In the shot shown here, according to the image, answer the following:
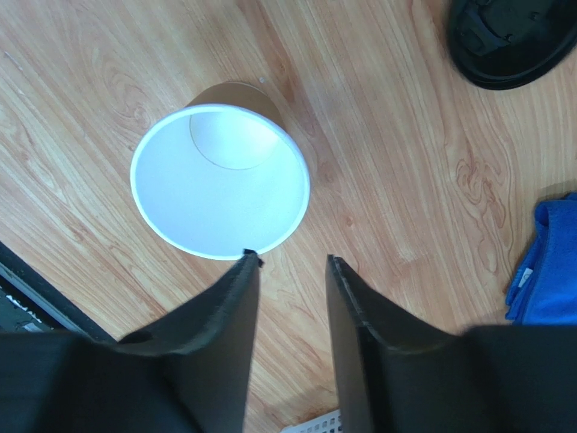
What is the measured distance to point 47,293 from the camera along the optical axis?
355 millimetres

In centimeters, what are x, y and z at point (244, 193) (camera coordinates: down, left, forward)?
(-1.5, 2.8, 25.5)

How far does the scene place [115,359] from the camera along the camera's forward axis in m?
0.037

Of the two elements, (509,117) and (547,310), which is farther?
(547,310)

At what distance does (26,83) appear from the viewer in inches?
9.86

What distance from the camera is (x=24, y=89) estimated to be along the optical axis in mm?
252

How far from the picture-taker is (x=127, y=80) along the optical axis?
0.826 ft

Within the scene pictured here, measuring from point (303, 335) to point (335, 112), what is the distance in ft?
0.763

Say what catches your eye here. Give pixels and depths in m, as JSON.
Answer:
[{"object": "black disc", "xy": [515, 36], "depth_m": 0.243}]

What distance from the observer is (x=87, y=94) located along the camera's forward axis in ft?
0.839

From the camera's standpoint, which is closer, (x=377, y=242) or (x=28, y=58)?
(x=28, y=58)

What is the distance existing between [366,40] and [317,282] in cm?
20.8

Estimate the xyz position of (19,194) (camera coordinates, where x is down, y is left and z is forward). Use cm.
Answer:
(-1.7, 20.4, 29.5)

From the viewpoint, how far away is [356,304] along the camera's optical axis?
0.091 metres

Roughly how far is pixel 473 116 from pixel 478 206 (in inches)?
3.15

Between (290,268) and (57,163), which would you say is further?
(290,268)

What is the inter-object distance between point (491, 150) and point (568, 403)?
298mm

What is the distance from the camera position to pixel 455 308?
0.386 m
